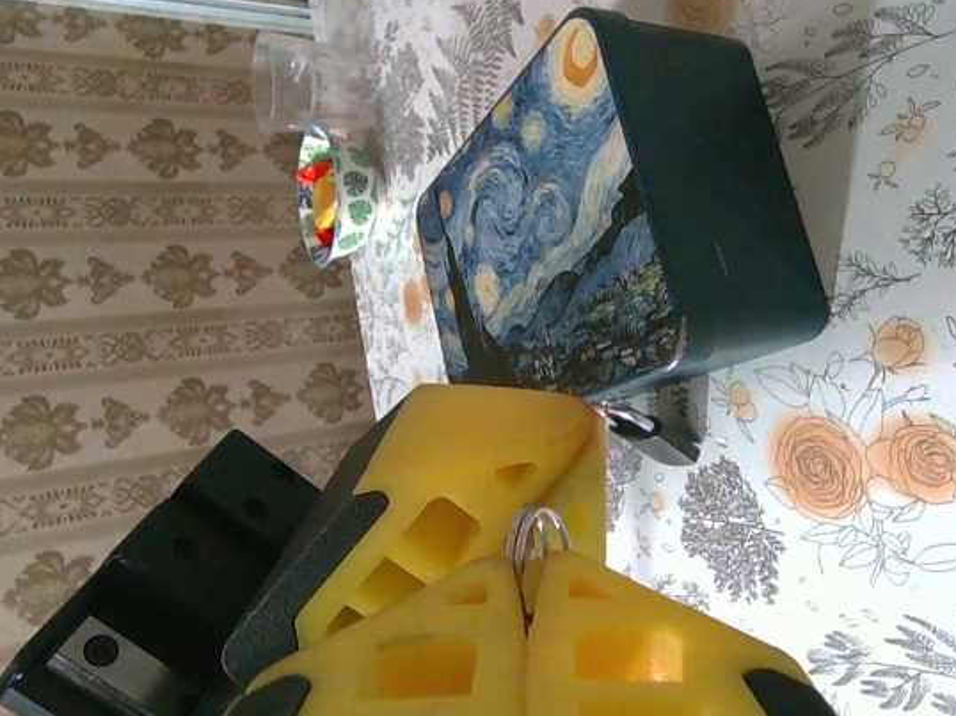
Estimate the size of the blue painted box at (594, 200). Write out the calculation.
Real size ≈ 13.1 cm
Endpoints: (546, 41), (652, 387)
Apparent size = √((652 - 546)² + (387 - 41)²) = 362 px
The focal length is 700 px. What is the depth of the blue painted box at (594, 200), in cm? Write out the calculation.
Depth = focal length × real size / apparent size = 700 × 13.1 / 362 = 25.3 cm
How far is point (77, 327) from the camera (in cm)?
66.2
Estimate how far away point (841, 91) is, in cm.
23.7
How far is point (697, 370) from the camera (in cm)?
24.0
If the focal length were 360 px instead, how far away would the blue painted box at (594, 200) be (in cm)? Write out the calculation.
Depth = focal length × real size / apparent size = 360 × 13.1 / 362 = 13.0 cm
